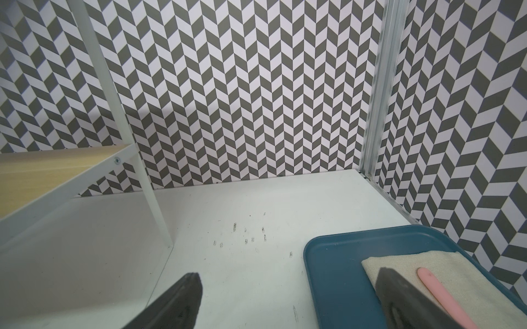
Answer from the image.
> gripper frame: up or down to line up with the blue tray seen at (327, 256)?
In the gripper's frame, pointing straight at the blue tray seen at (327, 256) requires the gripper to move down.
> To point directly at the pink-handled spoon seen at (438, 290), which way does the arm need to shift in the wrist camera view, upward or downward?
Go down to aim at the pink-handled spoon seen at (438, 290).
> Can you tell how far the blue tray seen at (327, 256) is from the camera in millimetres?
The camera is 272mm from the blue tray seen at (327, 256).
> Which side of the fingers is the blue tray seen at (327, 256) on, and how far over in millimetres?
About 79mm right, I think.
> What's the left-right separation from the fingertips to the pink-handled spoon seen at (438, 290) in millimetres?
Close to 185mm right.
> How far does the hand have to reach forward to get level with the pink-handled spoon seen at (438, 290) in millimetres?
68mm or so.
